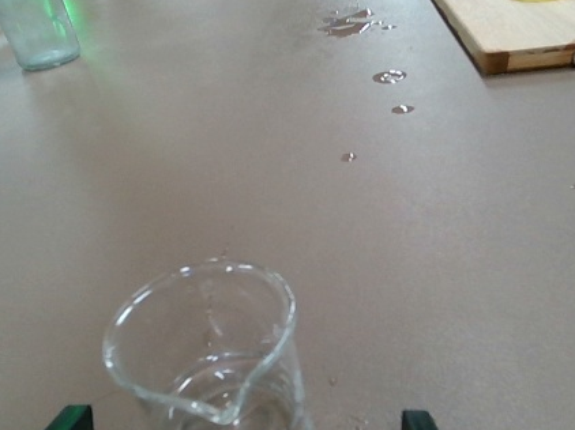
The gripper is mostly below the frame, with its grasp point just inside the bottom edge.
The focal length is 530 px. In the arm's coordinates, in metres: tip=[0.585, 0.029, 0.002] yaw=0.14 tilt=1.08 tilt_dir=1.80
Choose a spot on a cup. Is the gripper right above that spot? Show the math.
Cup: at (210, 389)
Going straight down, the gripper lands at: (251, 419)
Offset right in the picture ≈ -0.017 m
Offset up in the picture ≈ 0.018 m
Picture right, in the arm's axes = (cos(yaw), sin(yaw)) = (cos(0.14), sin(0.14)) = (0.990, 0.140)
Picture up, in the arm's axes = (-sin(yaw), cos(yaw)) = (-0.140, 0.990)
Move = offset right · picture right + offset up · picture up = -0.017 · (0.990, 0.140) + 0.018 · (-0.140, 0.990) = (-0.019, 0.015) m
New position = tip + move = (0.585, 0.029) + (-0.019, 0.015) = (0.566, 0.044) m
Distance to move = √((-0.019)² + 0.015²) = 0.024 m
Lined up (within 0.02 m)? 0.024 ≥ 0.02, so no
